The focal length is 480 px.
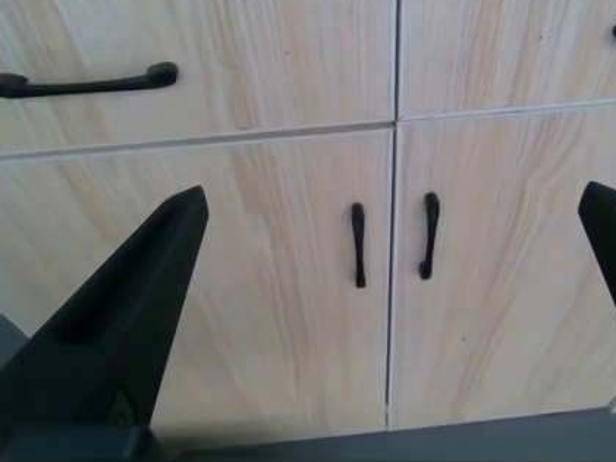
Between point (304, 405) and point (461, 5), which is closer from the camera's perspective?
point (461, 5)

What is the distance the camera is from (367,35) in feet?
1.203

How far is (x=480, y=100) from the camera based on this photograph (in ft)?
1.304

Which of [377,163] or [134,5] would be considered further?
[377,163]

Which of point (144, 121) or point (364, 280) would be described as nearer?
point (144, 121)

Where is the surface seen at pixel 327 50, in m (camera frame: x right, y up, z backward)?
(0.016, 0.142, -0.374)

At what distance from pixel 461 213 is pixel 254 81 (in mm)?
245

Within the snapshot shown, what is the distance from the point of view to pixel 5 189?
0.476 meters

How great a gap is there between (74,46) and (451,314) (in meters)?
0.518

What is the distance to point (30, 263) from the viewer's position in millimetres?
572

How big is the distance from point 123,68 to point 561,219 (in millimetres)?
444

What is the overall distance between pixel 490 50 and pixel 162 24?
24.7 centimetres

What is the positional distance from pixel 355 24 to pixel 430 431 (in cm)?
81.6

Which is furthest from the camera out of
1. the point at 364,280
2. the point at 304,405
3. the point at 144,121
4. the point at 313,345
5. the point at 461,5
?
the point at 304,405

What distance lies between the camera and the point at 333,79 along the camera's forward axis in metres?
0.396

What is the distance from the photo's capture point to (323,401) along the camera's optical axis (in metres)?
0.816

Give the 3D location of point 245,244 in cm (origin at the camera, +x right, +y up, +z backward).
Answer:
(-6.4, -1.4, -51.7)

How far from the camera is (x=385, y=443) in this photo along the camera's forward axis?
908 millimetres

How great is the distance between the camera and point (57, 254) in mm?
563

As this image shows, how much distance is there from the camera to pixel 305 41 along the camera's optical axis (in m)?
0.368

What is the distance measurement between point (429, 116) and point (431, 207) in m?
0.094

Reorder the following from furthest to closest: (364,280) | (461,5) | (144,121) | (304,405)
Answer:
(304,405), (364,280), (144,121), (461,5)

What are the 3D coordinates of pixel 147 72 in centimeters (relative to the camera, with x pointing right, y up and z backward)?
(-11.9, 11.8, -37.0)
